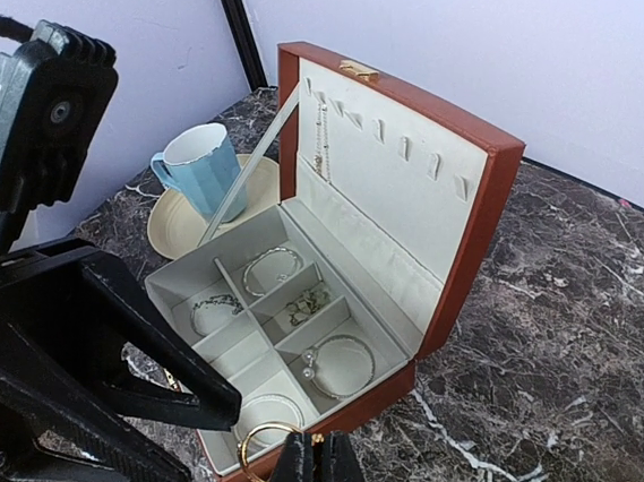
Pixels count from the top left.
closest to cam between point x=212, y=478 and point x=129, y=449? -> Point x=129, y=449
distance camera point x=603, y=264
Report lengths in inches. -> 13.8 inches
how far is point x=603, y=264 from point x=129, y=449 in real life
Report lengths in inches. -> 17.7 inches
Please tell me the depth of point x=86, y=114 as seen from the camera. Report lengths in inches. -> 3.9 inches
